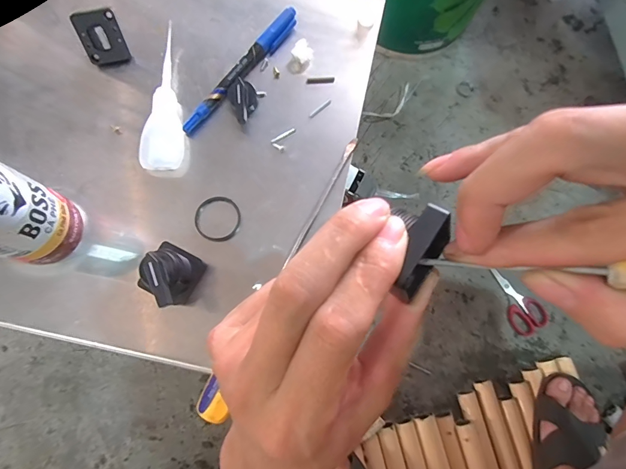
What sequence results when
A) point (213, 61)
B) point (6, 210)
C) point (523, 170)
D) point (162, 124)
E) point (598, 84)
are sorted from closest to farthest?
point (523, 170), point (6, 210), point (162, 124), point (213, 61), point (598, 84)

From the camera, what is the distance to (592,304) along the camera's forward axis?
0.121 meters

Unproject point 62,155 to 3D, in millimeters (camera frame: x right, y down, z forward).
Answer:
(-196, -62, 290)

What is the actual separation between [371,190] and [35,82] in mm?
446

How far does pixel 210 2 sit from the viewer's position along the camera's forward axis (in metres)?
0.330

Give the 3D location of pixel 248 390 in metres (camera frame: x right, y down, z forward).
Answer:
(-0.023, 0.056, 0.132)

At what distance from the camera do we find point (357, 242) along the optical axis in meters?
0.128

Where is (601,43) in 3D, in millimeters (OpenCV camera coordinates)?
(587, -388, 761)

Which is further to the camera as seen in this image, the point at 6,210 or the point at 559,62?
the point at 559,62

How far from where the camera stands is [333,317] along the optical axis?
0.392 feet

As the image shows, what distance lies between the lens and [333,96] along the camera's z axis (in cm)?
31.1

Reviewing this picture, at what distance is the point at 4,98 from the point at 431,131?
0.641 meters

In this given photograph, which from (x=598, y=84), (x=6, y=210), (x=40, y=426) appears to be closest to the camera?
(x=6, y=210)

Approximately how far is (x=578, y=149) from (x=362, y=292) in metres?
0.076

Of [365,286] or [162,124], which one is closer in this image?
[365,286]

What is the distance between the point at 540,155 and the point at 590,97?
33.17 inches

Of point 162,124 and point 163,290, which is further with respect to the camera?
point 162,124

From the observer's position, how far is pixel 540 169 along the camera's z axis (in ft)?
0.367

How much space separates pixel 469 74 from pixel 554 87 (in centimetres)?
17.6

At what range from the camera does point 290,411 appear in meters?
0.123

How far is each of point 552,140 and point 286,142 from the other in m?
0.216

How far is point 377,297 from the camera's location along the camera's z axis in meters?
0.125

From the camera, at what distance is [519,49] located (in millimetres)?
779
